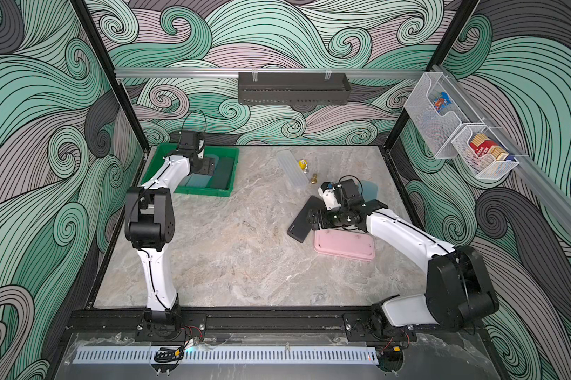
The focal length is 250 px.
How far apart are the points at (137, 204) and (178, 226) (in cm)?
45.2
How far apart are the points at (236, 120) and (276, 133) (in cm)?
19.9
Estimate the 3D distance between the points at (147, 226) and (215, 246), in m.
0.41
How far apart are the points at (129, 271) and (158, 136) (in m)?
0.63
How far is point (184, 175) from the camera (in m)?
0.71
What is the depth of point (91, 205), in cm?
87.1
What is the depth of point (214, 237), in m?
0.94
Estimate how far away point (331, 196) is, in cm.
82.6
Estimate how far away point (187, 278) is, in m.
0.84
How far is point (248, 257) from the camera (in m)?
0.89
